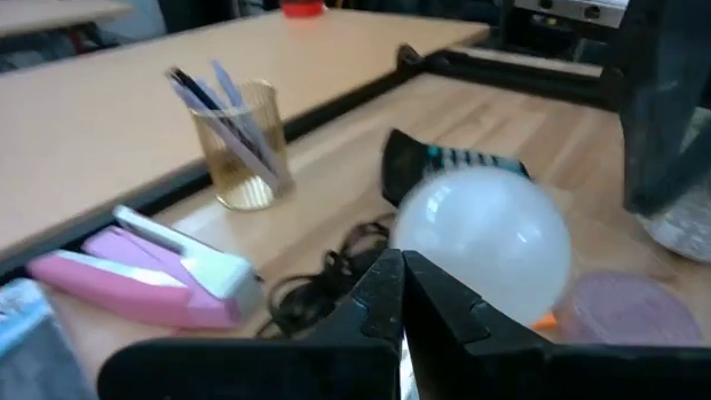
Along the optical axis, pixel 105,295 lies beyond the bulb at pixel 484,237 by 0.13 m.
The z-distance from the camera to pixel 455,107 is 0.52 m.
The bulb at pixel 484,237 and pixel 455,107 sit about 0.44 m from each other.
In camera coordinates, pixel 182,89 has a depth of 0.30 m.
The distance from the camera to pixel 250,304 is 0.25 m.
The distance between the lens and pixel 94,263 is 0.26 m.
